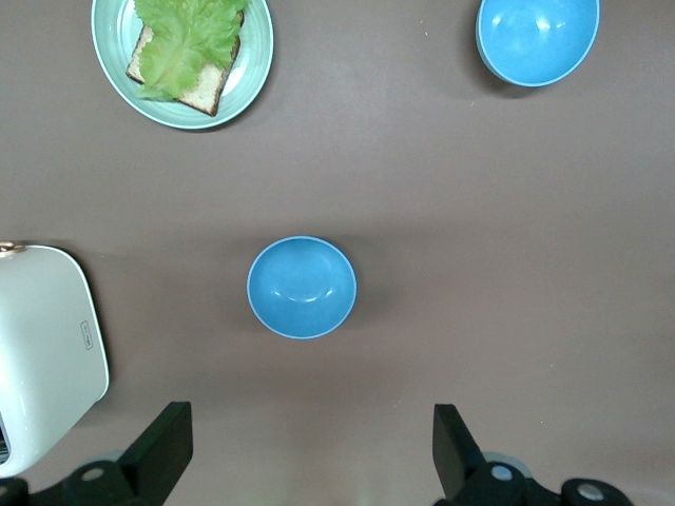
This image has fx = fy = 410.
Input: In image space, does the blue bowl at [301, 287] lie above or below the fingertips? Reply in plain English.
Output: The blue bowl at [301, 287] appears above the fingertips in the image.
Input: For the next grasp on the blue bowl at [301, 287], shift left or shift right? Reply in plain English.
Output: For alignment with the blue bowl at [301, 287], the direction of travel is left.
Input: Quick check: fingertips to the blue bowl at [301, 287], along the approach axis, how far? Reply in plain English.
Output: The forward distance from the fingertips along the tool axis to the blue bowl at [301, 287] is 38.5 cm.
